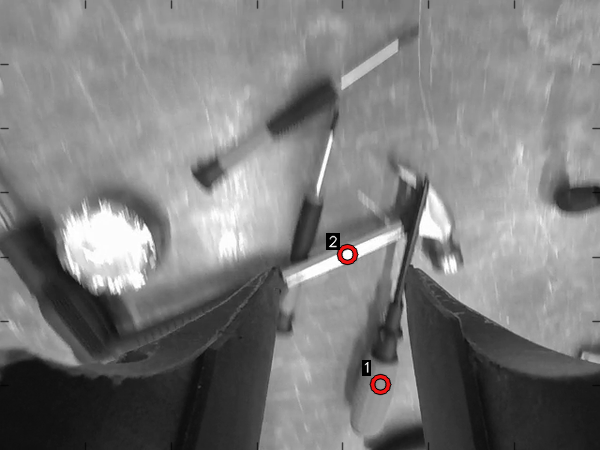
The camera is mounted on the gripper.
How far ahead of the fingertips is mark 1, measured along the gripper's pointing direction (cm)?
0.8 cm.
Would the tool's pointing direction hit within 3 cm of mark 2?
Nope.
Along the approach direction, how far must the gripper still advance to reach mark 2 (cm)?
6.0 cm.
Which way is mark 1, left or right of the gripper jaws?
Right.
